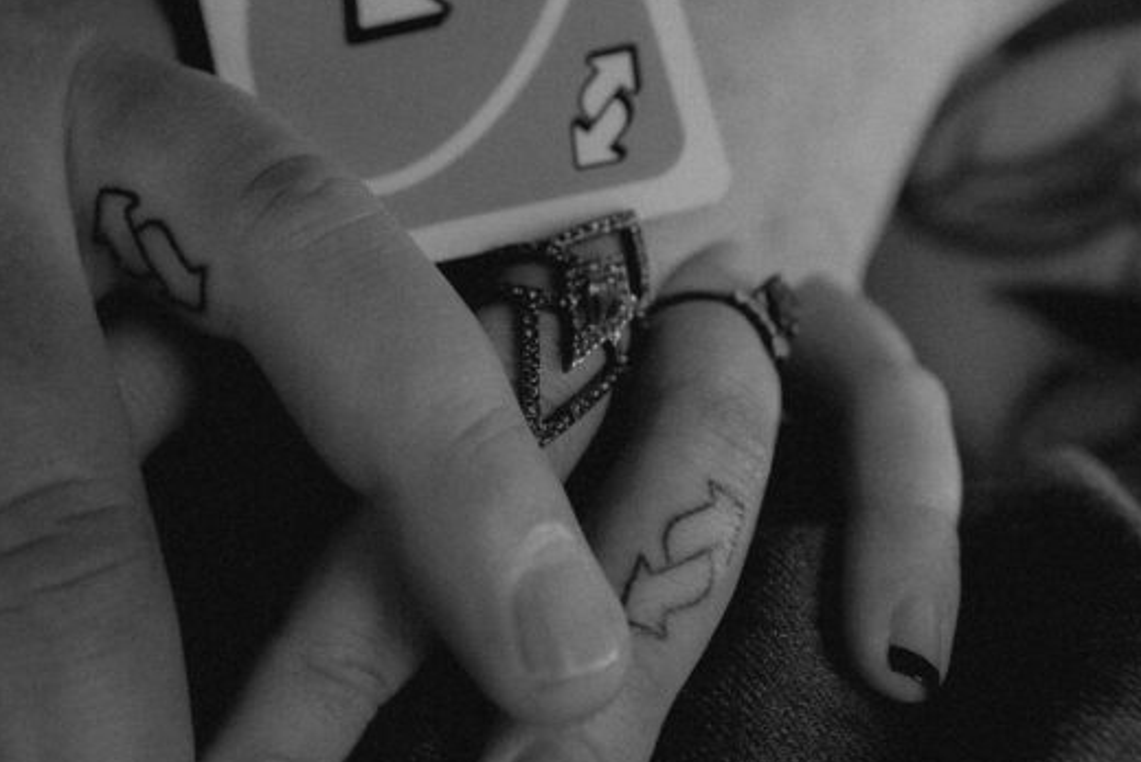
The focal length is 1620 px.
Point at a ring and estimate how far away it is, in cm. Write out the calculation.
Location: (575, 299)
Opposite edges: (538, 442), (589, 222)
Size in the image = sqrt((589 - 538)^2 + (442 - 222)^2) = 226 px
Physical size: about 2.8 cm
Depth = focal length * physical size / size in the image = 1620 * 2.8 / 226 = 20.1 cm
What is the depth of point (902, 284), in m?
0.279
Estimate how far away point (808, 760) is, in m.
0.164
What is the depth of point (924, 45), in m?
0.255
